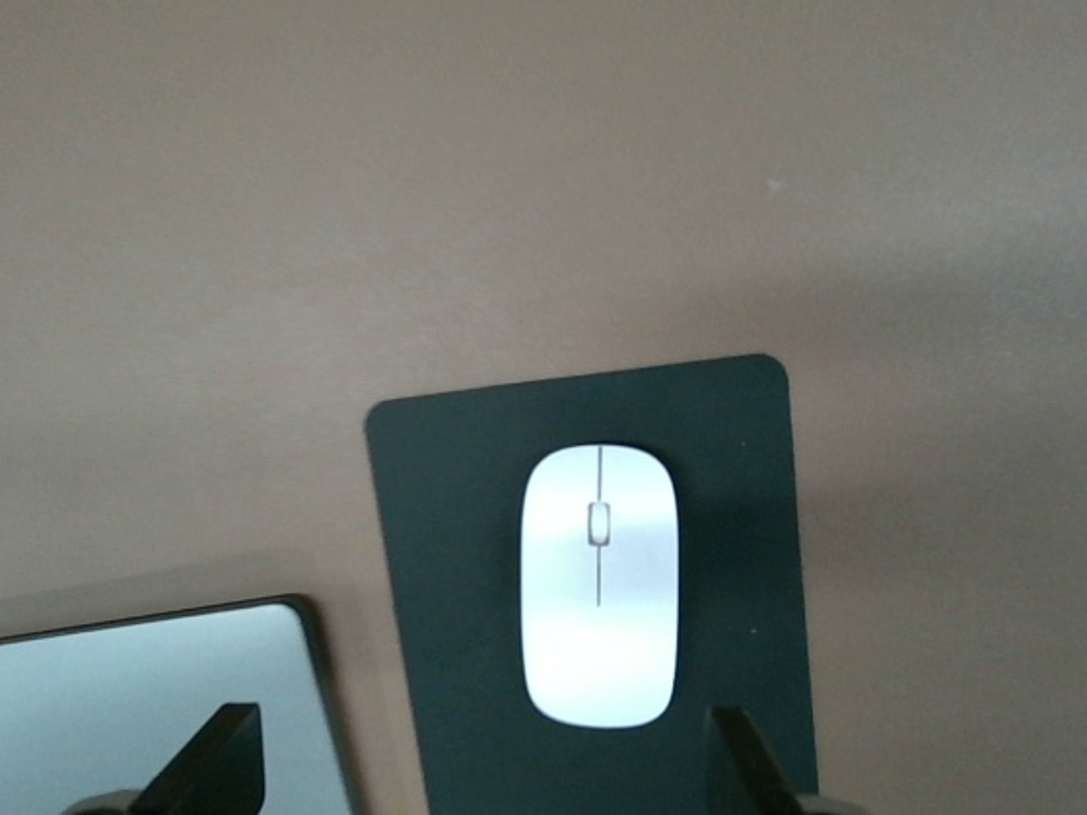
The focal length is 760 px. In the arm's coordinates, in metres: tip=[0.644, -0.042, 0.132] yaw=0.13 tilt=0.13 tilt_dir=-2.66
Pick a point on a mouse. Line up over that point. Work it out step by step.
Mouse: pixel (599, 539)
Where the gripper would land: (545, 580)
Offset right in the picture ≈ 0.020 m
Offset up in the picture ≈ 0.017 m
Picture right, in the arm's axes = (cos(yaw), sin(yaw)) = (cos(0.13), sin(0.13)) = (0.992, 0.130)
Picture up, in the arm's axes = (-sin(yaw), cos(yaw)) = (-0.130, 0.992)
Move = offset right * picture right + offset up * picture up = 0.020 * (0.992, 0.130) + 0.017 * (-0.130, 0.992) = (0.018, 0.019) m
Target = tip + move = (0.644, -0.042) + (0.018, 0.019) = (0.662, -0.023) m
Distance to move = sqrt(0.018^2 + 0.019^2) = 0.026 m
Lined up to begin with (within 0.02 m)? 0.026 >= 0.02, so no
